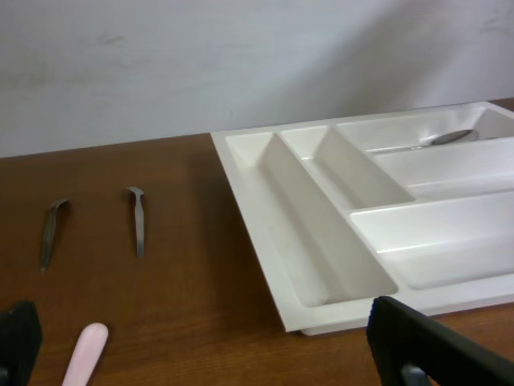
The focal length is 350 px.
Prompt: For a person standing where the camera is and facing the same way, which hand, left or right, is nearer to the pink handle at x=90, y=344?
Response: Left.

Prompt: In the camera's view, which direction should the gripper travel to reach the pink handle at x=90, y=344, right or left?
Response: Left.

